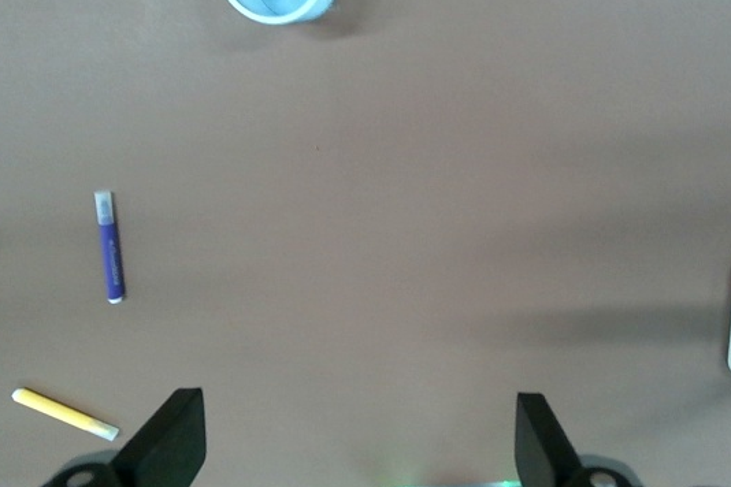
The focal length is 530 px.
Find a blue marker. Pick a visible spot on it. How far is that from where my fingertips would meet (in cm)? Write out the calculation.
Where the fingertips would meet: pixel (365, 405), depth ≈ 16.4 cm
Blue marker: pixel (115, 289), depth ≈ 59.8 cm
Forward = object depth - fingertip depth = 59.8 - 16.4 = 43.4 cm
Right of the fingertips ≈ -31.3 cm
Down from the fingertips ≈ 2.7 cm
Straight-line distance = √(forward² + right² + down²) = √(43.4² + (-31.3)² + 2.7²) = 53.6 cm
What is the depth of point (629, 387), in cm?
63.4
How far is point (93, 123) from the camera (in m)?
0.55
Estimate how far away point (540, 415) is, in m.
0.13
